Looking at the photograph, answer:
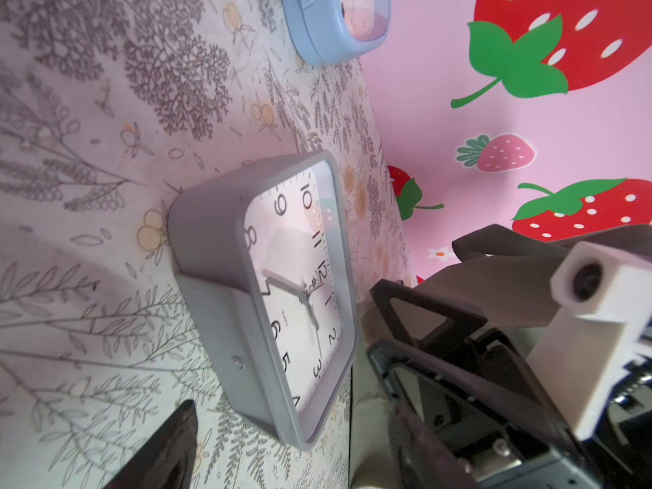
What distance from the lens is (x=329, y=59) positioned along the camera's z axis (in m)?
0.202

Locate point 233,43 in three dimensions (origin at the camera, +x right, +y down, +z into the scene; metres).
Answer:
(-0.050, -0.101, 0.146)

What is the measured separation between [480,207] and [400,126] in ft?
0.682

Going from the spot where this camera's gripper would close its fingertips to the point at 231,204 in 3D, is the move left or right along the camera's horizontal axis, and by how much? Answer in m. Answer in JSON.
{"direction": "left", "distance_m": 0.025}

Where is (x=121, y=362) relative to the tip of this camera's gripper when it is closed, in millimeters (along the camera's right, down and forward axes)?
(-69, -10, 4)

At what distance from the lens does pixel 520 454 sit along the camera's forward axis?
12.4cm

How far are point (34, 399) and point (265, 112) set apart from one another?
0.165m

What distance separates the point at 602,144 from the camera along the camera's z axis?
0.380m

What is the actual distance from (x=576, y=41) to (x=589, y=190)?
0.219m

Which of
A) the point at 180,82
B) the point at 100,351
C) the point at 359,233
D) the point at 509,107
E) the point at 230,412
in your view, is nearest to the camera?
the point at 100,351

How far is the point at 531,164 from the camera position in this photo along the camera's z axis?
421 millimetres

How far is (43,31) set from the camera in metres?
0.077

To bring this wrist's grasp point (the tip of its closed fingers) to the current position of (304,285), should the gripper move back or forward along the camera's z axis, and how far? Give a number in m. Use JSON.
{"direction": "forward", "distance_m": 0.072}

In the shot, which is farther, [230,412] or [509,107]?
[509,107]

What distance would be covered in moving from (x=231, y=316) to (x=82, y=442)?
0.065 m

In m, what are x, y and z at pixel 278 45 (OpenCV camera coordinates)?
(-0.032, -0.123, 0.182)

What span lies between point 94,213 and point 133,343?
4.9 cm

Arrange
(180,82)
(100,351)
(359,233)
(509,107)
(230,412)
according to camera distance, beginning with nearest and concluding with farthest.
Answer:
1. (100,351)
2. (180,82)
3. (230,412)
4. (359,233)
5. (509,107)

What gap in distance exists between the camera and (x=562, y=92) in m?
0.340

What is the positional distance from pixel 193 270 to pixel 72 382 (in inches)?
2.09

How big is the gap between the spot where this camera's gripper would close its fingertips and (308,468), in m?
0.188

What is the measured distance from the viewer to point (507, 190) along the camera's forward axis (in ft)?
1.529

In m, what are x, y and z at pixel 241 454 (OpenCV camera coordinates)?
(-0.052, 0.120, 0.158)

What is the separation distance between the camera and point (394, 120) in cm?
40.7

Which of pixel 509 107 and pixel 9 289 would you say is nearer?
pixel 9 289

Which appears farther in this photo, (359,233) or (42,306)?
(359,233)

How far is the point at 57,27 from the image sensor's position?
0.261 feet
